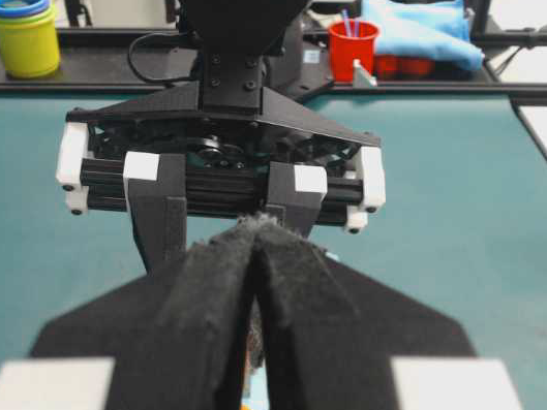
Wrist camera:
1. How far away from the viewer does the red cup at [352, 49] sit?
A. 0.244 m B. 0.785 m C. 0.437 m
B
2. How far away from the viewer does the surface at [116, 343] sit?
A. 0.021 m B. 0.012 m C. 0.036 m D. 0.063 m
D
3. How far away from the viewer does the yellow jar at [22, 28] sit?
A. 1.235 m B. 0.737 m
B
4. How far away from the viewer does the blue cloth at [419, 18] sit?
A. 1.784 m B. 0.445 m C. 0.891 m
C
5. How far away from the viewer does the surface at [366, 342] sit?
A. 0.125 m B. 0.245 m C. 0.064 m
C
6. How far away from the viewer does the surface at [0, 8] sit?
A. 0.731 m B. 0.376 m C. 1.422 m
A
